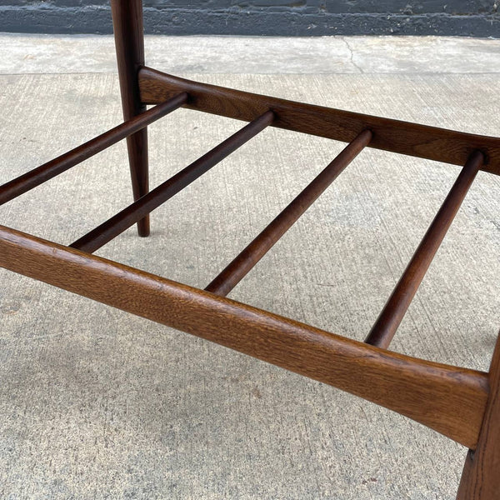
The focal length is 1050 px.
From the lens, the wooden dowel rod at pixel (170, 187) is about 4.1 ft away.
